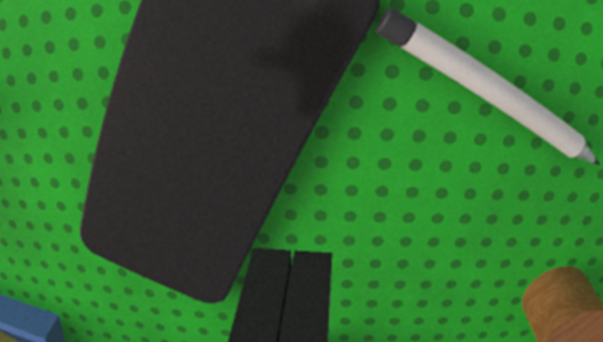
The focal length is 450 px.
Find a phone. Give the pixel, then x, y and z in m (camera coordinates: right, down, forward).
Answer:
(218,97), at (-0.029, -0.026, 0.156)

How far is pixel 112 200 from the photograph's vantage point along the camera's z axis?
0.179 m

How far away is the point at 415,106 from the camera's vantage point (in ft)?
0.527

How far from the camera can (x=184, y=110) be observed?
159 mm

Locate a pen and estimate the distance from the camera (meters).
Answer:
(481, 81), 0.144 meters

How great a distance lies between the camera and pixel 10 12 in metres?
0.153

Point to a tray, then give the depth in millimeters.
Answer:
[19, 323], 214 millimeters

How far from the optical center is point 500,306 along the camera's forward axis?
20.2 cm

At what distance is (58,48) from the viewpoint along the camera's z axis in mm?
159

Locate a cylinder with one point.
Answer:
(566, 315)

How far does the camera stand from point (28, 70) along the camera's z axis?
164 mm

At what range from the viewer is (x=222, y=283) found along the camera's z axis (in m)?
0.194
